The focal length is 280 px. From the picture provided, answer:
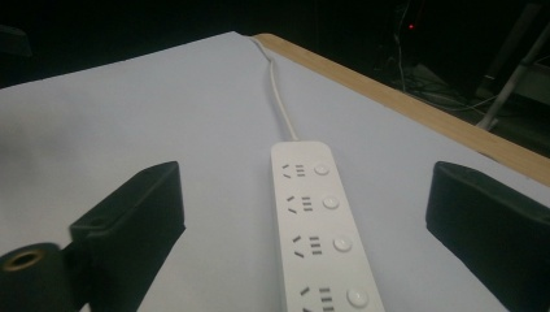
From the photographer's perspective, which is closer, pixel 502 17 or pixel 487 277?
pixel 487 277

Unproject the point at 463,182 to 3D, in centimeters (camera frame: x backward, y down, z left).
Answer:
(-8.1, 0.8, -5.5)

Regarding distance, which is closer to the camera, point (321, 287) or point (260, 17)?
point (321, 287)

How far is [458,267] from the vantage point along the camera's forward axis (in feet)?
0.816

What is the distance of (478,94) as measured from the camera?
1.535 meters

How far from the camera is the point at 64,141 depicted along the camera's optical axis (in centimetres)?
34.7

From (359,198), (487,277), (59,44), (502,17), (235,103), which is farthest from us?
(502,17)

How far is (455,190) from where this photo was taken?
8.4 cm

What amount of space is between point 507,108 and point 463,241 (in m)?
2.059

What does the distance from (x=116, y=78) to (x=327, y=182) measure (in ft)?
1.304

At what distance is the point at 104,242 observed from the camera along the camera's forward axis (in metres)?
0.056

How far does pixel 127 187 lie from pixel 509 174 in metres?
0.411

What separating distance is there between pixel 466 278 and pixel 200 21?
0.677 meters

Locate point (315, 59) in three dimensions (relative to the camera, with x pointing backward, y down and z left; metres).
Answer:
(-0.557, -0.191, -0.082)

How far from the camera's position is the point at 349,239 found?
8.96 inches

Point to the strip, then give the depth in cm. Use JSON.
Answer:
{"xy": [318, 228], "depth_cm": 23.6}

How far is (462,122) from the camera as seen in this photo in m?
0.419

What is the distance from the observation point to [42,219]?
266 millimetres
